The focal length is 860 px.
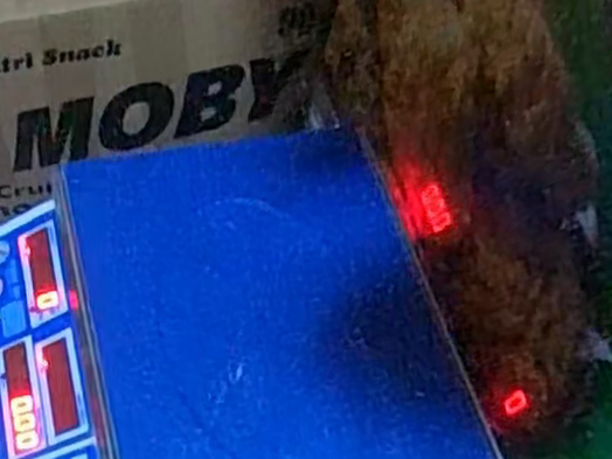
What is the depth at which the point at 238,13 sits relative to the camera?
31.68 inches

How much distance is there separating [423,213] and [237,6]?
0.259 metres

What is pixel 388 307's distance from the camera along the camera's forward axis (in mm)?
584

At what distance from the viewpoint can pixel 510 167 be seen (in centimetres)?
57.6

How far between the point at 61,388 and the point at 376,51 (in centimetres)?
37.8

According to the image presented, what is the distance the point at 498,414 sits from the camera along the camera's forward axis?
0.623 meters

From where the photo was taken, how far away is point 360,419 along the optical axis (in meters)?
0.545

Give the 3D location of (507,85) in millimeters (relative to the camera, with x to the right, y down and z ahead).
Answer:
(107, -82, 562)

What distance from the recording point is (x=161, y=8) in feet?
2.510

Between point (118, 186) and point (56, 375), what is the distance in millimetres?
221

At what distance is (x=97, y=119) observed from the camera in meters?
0.829

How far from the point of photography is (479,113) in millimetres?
596

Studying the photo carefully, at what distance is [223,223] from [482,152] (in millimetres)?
165

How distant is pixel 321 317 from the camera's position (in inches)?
22.71

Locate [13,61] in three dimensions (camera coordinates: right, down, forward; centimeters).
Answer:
(-25.6, -15.1, 73.2)

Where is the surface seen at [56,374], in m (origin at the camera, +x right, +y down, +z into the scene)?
(-0.218, 0.128, 0.730)
